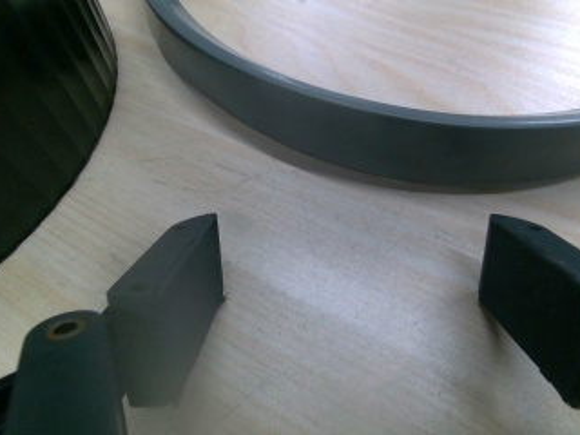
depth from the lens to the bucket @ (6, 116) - 10.2 centimeters
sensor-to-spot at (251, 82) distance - 11.5 centimeters
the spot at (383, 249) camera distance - 11.0 centimeters
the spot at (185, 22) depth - 13.0 centimeters
